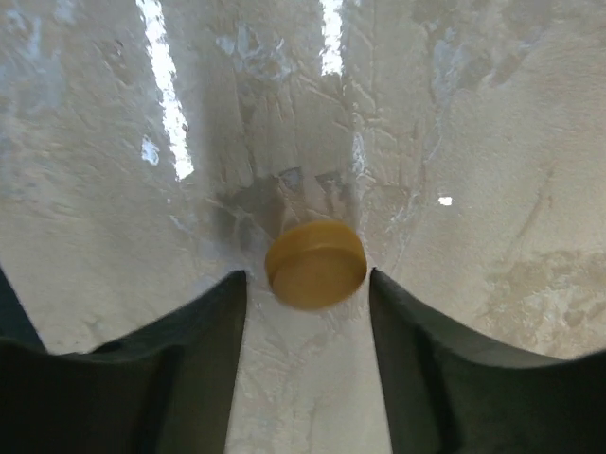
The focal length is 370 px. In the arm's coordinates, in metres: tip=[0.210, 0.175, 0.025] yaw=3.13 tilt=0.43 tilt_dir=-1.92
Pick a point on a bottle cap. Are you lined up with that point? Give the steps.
Bottle cap: pixel (316, 264)
Where the gripper would land: (306, 277)
Error right in the image ≈ 0.003 m
Error up in the image ≈ 0.010 m
Image right, in the arm's axes = (cos(yaw), sin(yaw)) = (cos(3.13), sin(3.13)) = (-1.000, 0.012)
Image up, in the arm's axes = (-sin(yaw), cos(yaw)) = (-0.012, -1.000)
Move = error right × image right + error up × image up = 0.003 × (-1.000, 0.012) + 0.010 × (-0.012, -1.000) = (-0.003, -0.010) m
Goal = tip + move = (0.210, 0.175) + (-0.003, -0.010) = (0.207, 0.165) m
Length of the move = √((-0.003)² + (-0.010)²) = 0.010 m
Lined up (within 0.02 m)? 0.010 < 0.02, so yes
